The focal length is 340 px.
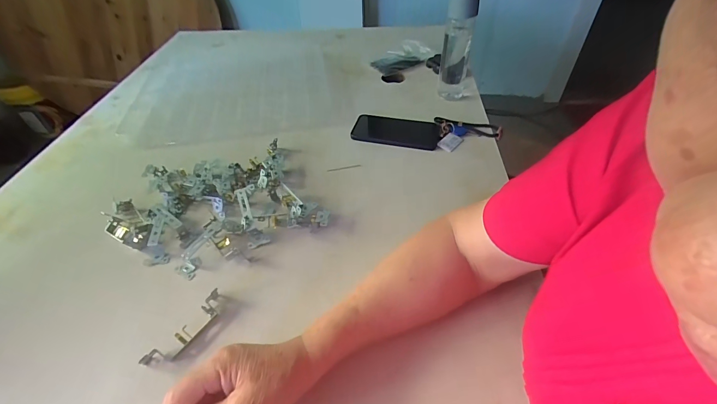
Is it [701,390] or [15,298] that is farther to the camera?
[15,298]

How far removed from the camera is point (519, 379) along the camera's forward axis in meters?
0.355

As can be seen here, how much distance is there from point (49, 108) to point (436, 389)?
260.6cm

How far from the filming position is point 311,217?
0.502 m

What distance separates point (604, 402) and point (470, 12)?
0.619 metres

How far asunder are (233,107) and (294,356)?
25.23 inches

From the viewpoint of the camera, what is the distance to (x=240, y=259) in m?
0.473

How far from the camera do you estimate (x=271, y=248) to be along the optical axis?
1.601 ft

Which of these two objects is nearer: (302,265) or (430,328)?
(430,328)

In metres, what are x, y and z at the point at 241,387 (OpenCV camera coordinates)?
(-0.101, 0.160, 0.289)

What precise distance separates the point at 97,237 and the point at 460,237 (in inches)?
20.11

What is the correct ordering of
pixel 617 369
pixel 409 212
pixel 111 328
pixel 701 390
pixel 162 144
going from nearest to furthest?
1. pixel 701 390
2. pixel 617 369
3. pixel 111 328
4. pixel 409 212
5. pixel 162 144

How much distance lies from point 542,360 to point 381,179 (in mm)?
376

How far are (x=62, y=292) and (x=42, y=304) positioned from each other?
0.022m

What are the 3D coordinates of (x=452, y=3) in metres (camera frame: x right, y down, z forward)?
(0.168, -0.354, 0.598)

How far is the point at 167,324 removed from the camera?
0.414m

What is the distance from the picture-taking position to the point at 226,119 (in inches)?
27.87

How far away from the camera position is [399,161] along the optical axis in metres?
0.616

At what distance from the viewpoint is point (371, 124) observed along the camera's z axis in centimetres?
70.3

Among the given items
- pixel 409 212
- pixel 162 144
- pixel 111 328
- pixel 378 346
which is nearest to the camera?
pixel 378 346

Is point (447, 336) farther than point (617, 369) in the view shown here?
Yes

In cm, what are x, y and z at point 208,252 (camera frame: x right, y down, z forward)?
(-21.6, 7.2, 48.2)

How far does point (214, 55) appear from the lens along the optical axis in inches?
38.72
